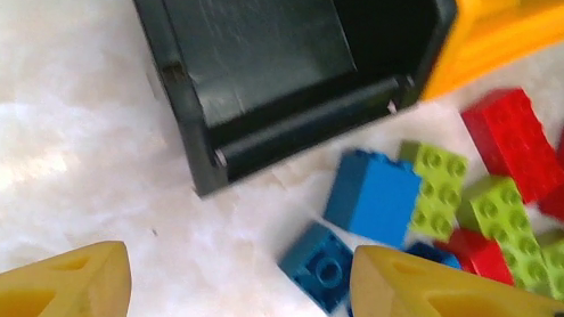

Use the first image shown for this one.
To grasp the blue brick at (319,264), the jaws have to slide right.
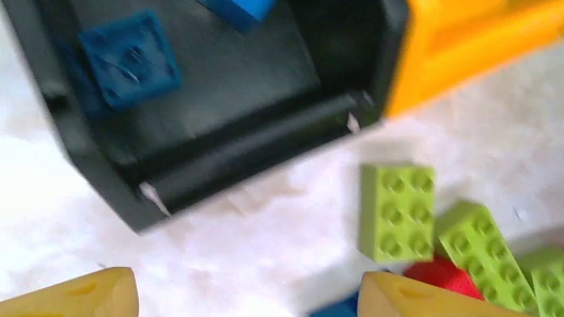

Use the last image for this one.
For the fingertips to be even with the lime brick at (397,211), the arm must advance 10 centimetres.
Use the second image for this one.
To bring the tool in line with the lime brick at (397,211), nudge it right.
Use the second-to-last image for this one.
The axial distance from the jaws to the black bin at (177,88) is 7 centimetres.
